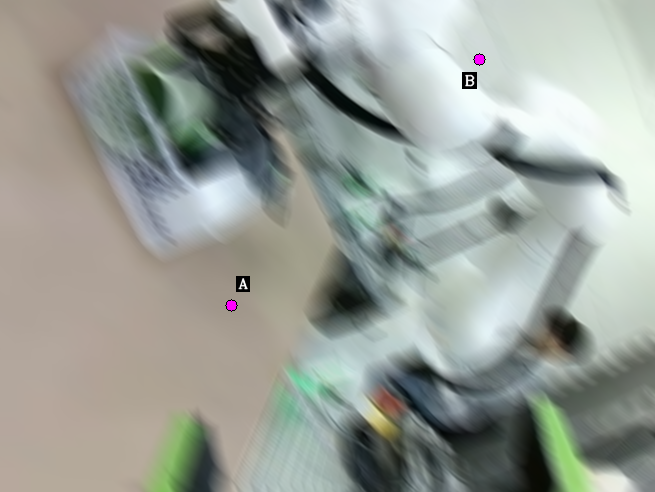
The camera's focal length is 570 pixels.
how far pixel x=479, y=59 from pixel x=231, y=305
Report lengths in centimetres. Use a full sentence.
Pixel x=479, y=59 and pixel x=231, y=305 are 262.4 centimetres apart.
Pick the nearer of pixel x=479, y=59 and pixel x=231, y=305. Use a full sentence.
Between pixel x=479, y=59 and pixel x=231, y=305, the lens is nearest to pixel x=231, y=305.
